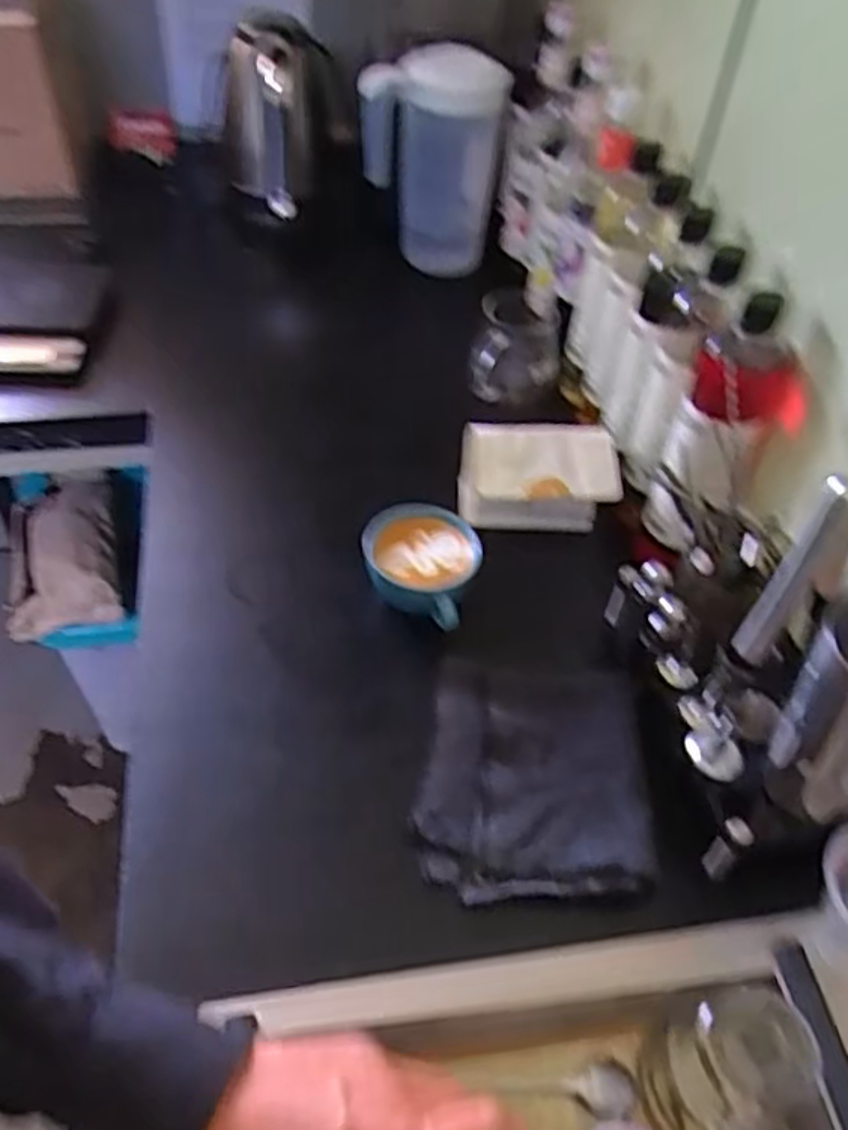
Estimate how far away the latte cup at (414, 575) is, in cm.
75.4
